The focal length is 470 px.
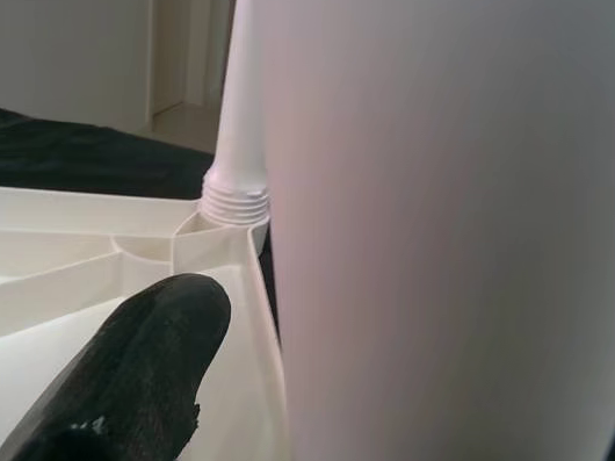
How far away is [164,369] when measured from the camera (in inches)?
2.70

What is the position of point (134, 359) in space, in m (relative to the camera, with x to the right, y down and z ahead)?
(-0.024, 0.018, 0.066)

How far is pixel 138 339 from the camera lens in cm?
7.0

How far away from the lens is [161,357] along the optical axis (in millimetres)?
70

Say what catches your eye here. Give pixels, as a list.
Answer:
- leg (472, 253)

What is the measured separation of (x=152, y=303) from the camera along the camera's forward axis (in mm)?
79

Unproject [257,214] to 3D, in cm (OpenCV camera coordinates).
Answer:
(-3.5, -1.2, 33.6)

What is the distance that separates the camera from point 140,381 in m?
0.06

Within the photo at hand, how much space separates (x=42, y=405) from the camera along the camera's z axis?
0.208 feet

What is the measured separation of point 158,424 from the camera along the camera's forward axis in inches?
2.57

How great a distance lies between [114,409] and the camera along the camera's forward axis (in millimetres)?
60
